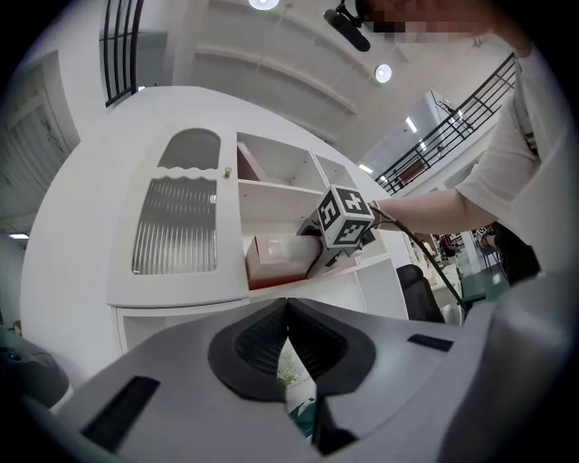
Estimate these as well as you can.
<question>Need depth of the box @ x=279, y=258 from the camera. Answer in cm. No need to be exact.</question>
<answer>24 centimeters</answer>
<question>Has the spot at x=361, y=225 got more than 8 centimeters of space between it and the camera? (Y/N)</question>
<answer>Y</answer>
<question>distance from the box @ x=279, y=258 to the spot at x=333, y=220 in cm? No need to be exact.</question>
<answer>11 centimeters</answer>
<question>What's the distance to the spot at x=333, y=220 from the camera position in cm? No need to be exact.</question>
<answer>19 centimeters</answer>
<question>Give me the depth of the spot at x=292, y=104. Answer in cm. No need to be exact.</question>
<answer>311 centimeters</answer>
